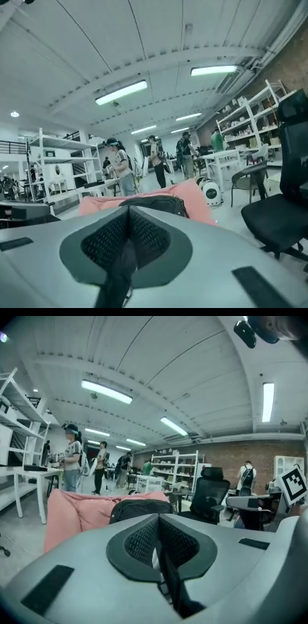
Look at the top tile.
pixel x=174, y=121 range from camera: 5.72 meters
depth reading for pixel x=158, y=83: 2.74 meters
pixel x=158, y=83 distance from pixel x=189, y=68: 0.89 meters
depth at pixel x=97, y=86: 1.93 meters
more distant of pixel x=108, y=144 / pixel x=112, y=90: pixel x=112, y=90
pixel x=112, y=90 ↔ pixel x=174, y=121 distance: 3.93 meters
